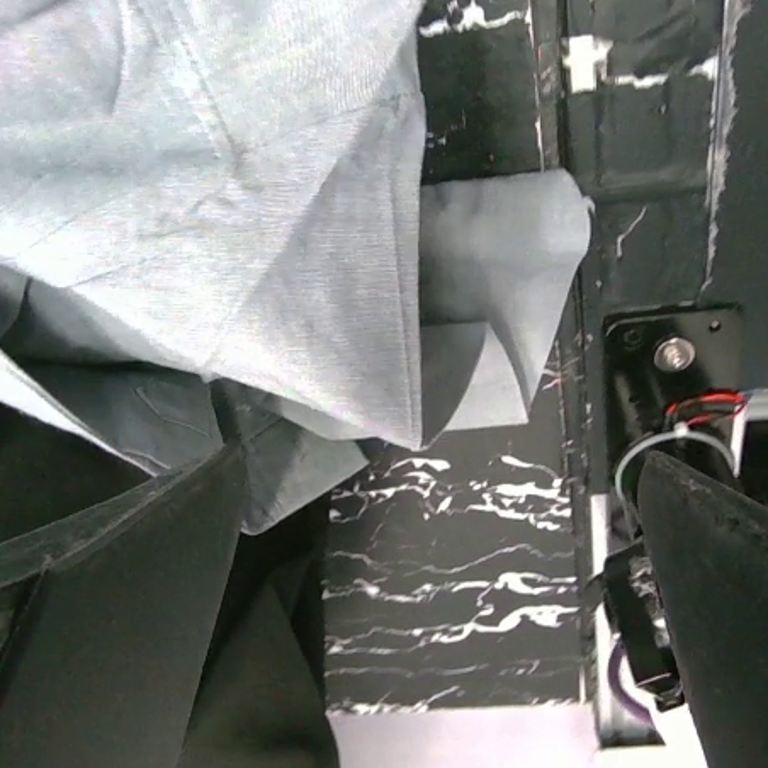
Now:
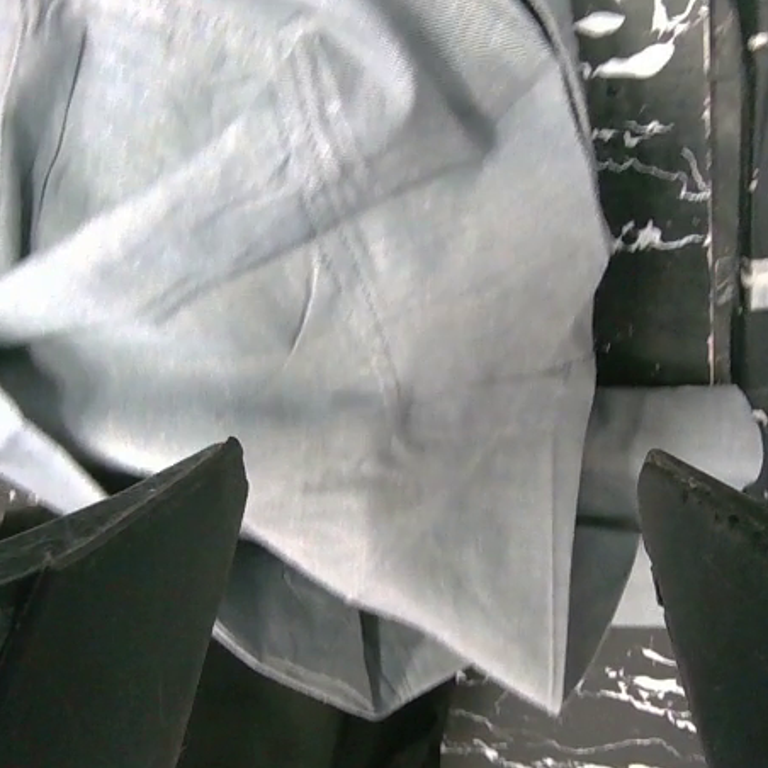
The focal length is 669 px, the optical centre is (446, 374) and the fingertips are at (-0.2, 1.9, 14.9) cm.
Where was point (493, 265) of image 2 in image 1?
[316, 13]
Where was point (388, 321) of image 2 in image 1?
[213, 78]
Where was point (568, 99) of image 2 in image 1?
out of view
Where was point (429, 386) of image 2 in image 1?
[261, 134]
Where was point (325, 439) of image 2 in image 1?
[156, 185]
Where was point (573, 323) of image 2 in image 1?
[397, 55]
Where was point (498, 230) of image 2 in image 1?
out of view
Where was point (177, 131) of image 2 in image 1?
out of view
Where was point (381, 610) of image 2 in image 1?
[235, 368]
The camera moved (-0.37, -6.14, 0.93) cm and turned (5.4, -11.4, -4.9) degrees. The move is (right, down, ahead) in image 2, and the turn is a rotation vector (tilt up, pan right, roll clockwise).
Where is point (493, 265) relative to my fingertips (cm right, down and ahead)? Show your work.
In image 1: (316, 13)
Lens distortion: small
Without the rotation = (316, 13) rotated by (-5.4, 11.4, 4.9) degrees = (480, 91)
Parallax in y = 91 - 265 = -174 px
Pixels from centre = 91 - 374 = -283 px
Depth = (focal length * move down - pixels from centre * move ahead) / parallax = (669 * (-6.14) - (-283) * 0.93) / (-174) = (-4107.66 - (-263.19)) / (-174) = -3844.47 / (-174) = 22.1 cm
Right of the camera = (x - centre x) * depth / focal length = (493 - 446) * 22.1 / 669 = 1.6 cm
Down from the camera = (y - centre y) * depth / focal length = (265 - 374) * 22.1 / 669 = -3.6 cm
Offset = (right, down, depth) - fingertips = (1.6, -3.6, 22.1) - (-0.2, 1.9, 14.9) = (1.8, -5.5, 7.2) cm
Between the fingers? no
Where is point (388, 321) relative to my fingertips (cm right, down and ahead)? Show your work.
In image 1: (213, 78)
Lens distortion: small
Without the rotation = (213, 78) rotated by (-5.4, 11.4, 4.9) degrees = (381, 150)
Parallax in y = 150 - 321 = -171 px
Pixels from centre = 150 - 374 = -224 px
Depth = (focal length * move down - pixels from centre * move ahead) / parallax = (669 * (-6.14) - (-224) * 0.93) / (-171) = (-4107.66 - (-208.32)) / (-171) = -3899.34 / (-171) = 22.8 cm
Right of the camera = (x - centre x) * depth / focal length = (388 - 446) * 22.8 / 669 = -2.0 cm
Down from the camera = (y - centre y) * depth / focal length = (321 - 374) * 22.8 / 669 = -1.8 cm
Offset = (right, down, depth) - fingertips = (-2.0, -1.8, 22.8) - (-0.2, 1.9, 14.9) = (-1.8, -3.7, 7.9) cm
Between the fingers? no
